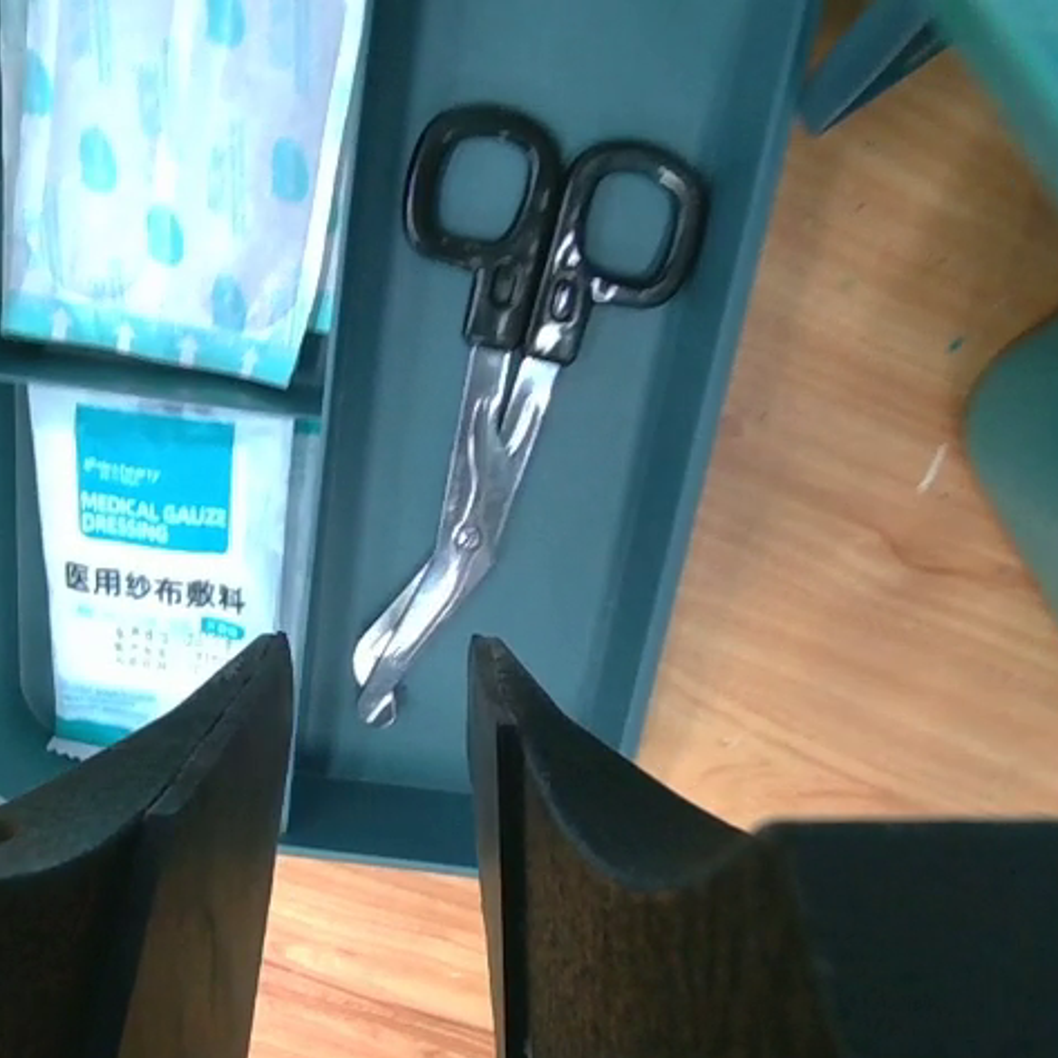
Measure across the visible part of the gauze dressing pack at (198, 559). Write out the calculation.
Real size ≈ 5.7 cm
Endpoints: (44, 571), (283, 554)
Size in pixels = √((283 - 44)² + (571 - 554)²) = 240 px
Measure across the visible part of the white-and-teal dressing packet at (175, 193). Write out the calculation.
Real size ≈ 6.7 cm
Endpoints: (7, 193), (334, 193)
Size in pixels = 334 - 7 = 327 px
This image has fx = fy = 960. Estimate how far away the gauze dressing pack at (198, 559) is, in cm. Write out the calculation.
Depth = focal length × real size / size in pixels = 960 × 5.7 / 240 = 22.8 cm
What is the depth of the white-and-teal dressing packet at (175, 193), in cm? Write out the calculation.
Depth = focal length × real size / size in pixels = 960 × 6.7 / 327 = 19.7 cm
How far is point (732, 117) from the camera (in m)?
0.19
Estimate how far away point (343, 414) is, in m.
0.22
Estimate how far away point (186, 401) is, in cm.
19.9
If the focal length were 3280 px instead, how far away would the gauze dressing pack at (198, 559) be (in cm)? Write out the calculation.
Depth = focal length × real size / size in pixels = 3280 × 5.7 / 240 = 77.9 cm
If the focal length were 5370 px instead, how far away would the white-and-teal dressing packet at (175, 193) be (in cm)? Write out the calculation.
Depth = focal length × real size / size in pixels = 5370 × 6.7 / 327 = 110.0 cm
